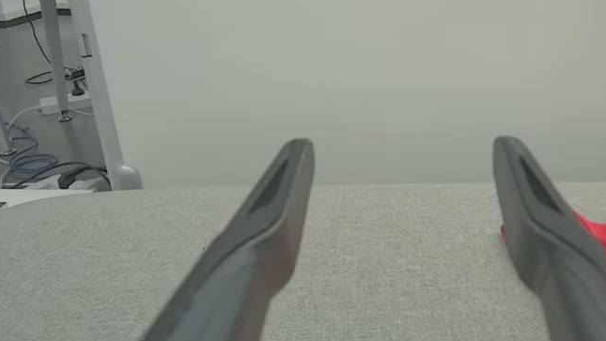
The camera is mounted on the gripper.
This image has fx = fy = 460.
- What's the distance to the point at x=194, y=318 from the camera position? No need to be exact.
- About 69 mm
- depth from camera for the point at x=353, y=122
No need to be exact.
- About 679 mm
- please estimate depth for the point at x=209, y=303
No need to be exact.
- About 71 mm
